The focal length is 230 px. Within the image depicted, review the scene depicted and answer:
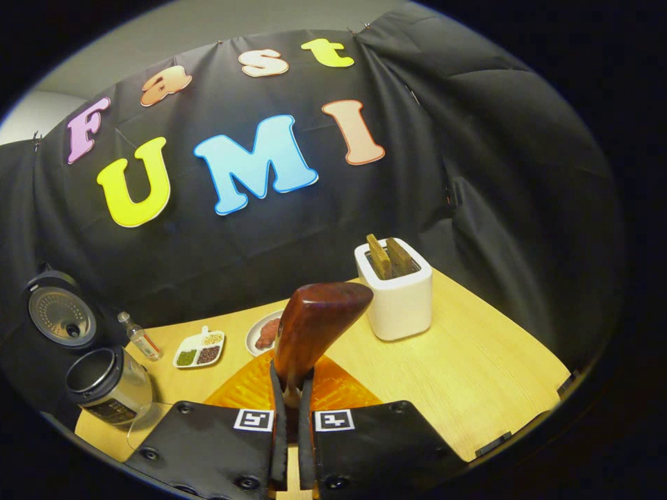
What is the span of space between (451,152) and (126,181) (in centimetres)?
120.3

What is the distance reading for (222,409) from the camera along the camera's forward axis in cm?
5.5

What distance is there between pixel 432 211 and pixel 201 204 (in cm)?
84.4

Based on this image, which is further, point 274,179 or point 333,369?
point 274,179

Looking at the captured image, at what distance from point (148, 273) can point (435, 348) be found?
917 millimetres

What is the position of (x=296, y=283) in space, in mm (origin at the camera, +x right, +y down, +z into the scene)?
(-132, 139, 791)

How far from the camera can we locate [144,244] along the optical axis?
22.71 inches

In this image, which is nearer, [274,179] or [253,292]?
[274,179]

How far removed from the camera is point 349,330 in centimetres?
49.3

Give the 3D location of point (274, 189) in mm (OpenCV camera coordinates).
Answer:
(-185, -227, 684)

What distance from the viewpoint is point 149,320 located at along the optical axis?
634 millimetres

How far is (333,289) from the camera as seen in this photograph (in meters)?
0.084

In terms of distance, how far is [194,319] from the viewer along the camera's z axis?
705mm

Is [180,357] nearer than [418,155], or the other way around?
[180,357]

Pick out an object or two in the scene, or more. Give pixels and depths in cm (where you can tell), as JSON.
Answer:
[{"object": "table", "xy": [472, 375]}, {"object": "wooden spoon", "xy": [313, 327], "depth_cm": 7.9}, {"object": "white toaster", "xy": [397, 292], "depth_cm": 36.0}]

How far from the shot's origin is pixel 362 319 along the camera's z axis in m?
0.521

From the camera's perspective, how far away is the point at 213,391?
340 mm

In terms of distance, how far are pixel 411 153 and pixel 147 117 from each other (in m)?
1.031
